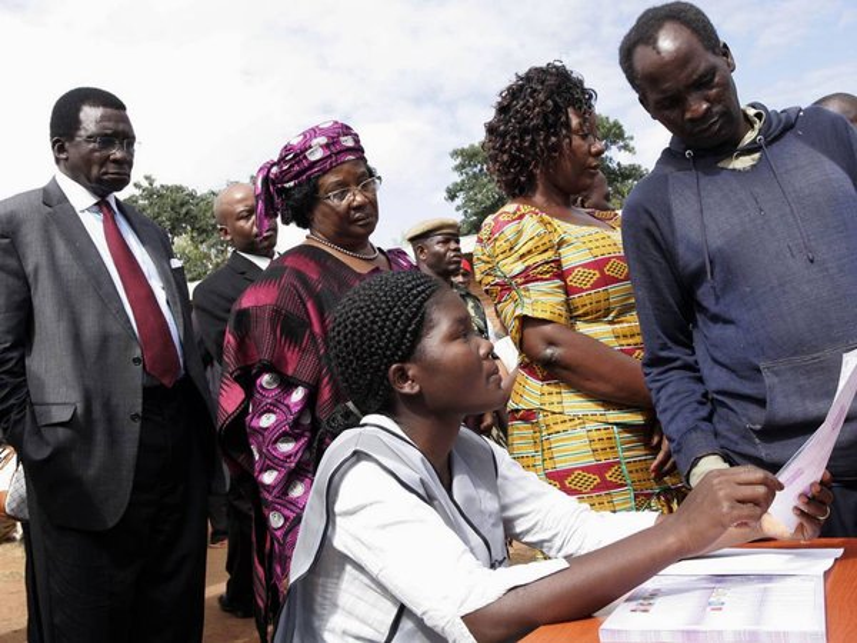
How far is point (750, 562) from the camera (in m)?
1.566
